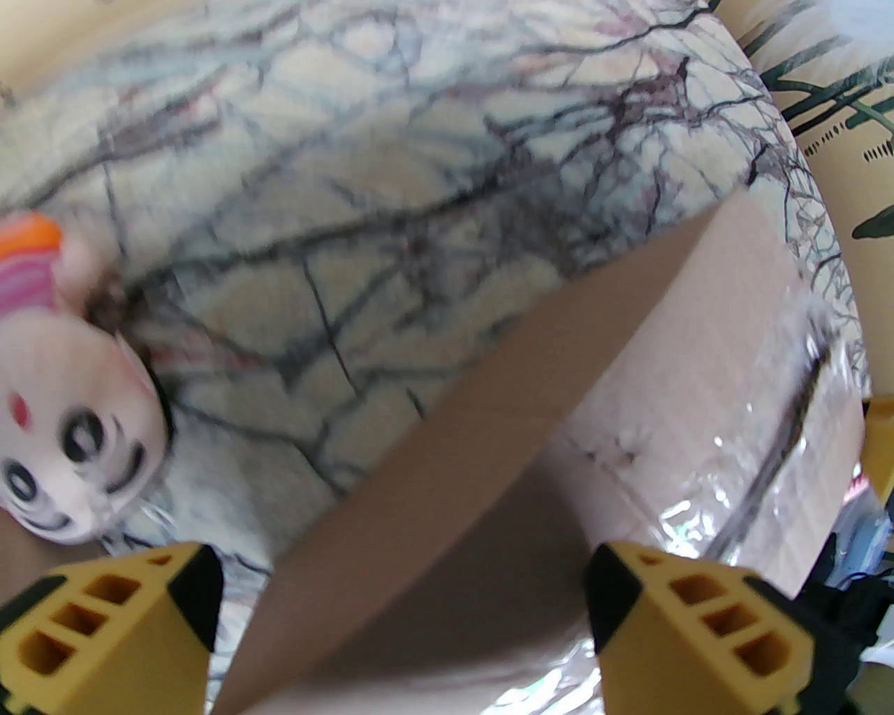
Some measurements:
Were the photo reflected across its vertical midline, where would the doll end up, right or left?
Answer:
right
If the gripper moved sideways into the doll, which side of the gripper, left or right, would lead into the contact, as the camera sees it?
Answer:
left
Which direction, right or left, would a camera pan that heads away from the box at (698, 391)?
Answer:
left
